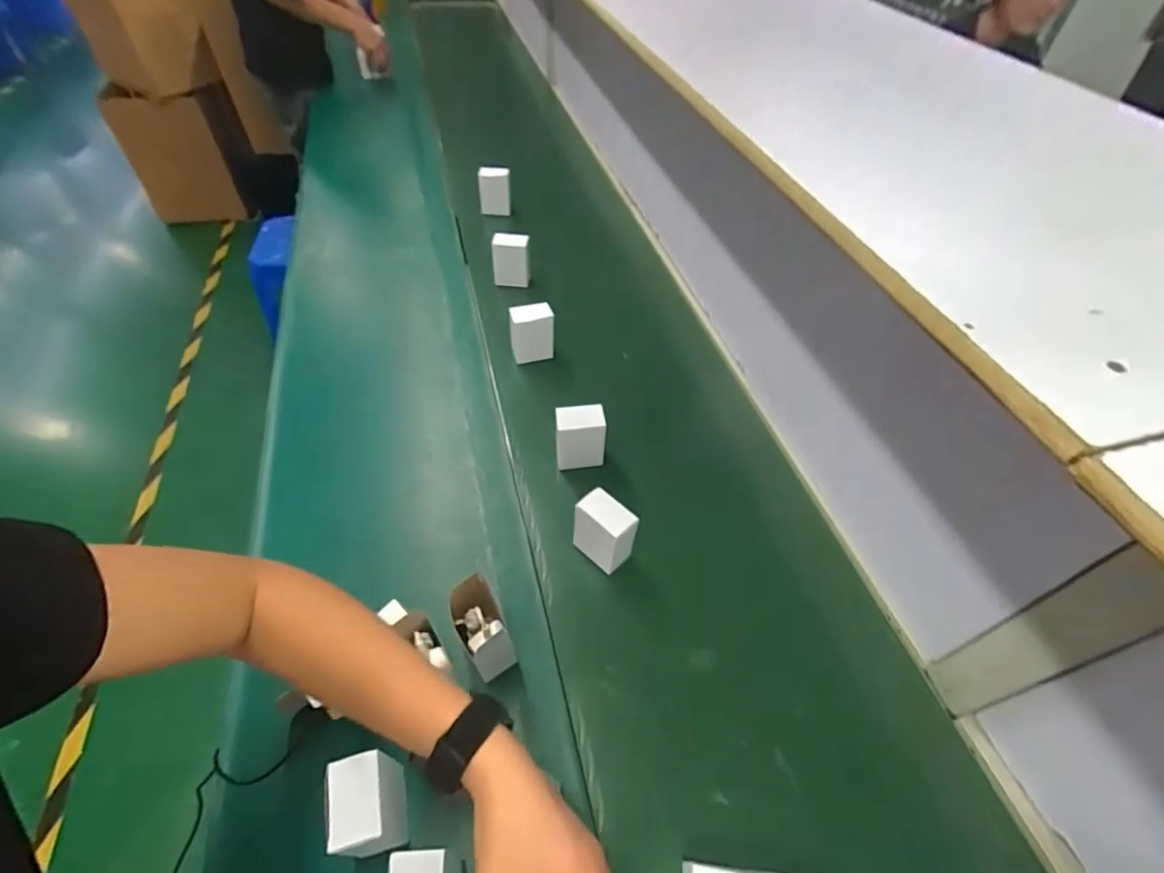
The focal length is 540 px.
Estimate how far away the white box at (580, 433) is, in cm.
77.2
